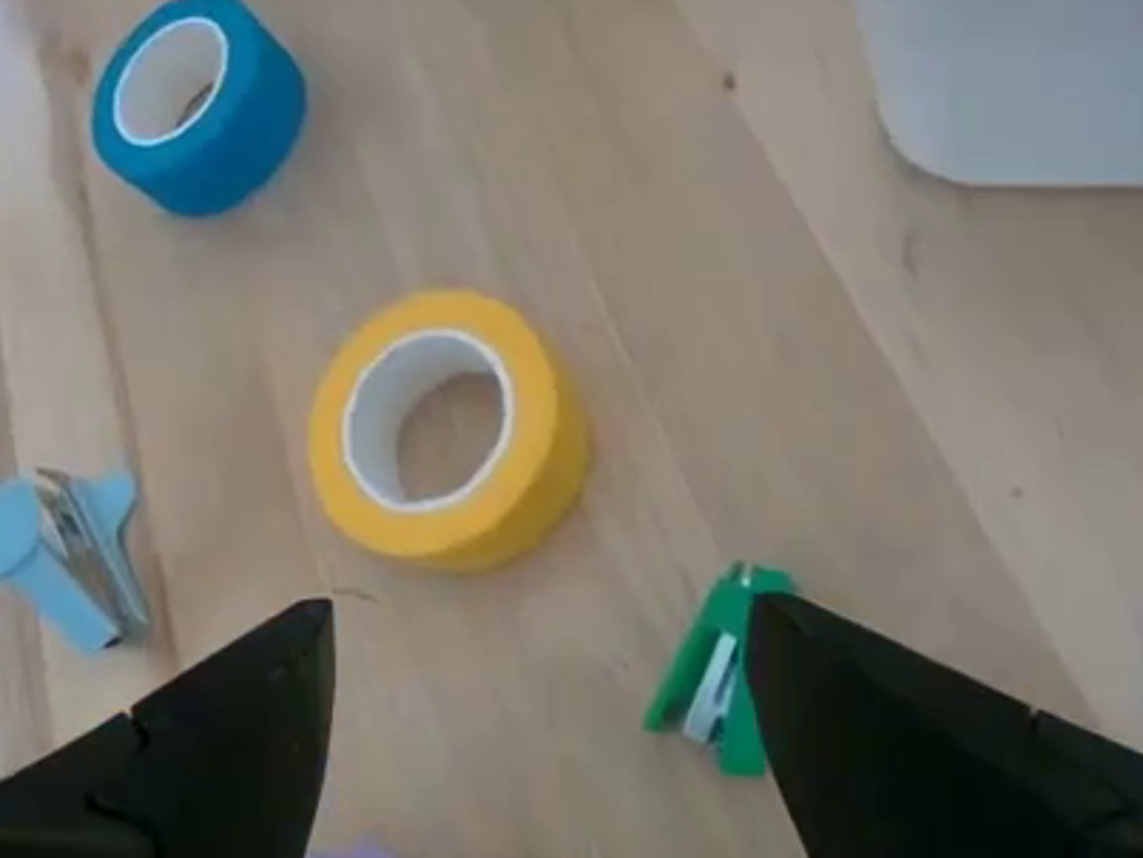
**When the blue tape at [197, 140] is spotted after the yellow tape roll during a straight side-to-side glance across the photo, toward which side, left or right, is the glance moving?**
Left

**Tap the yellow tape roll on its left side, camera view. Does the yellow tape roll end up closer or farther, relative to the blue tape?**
Farther

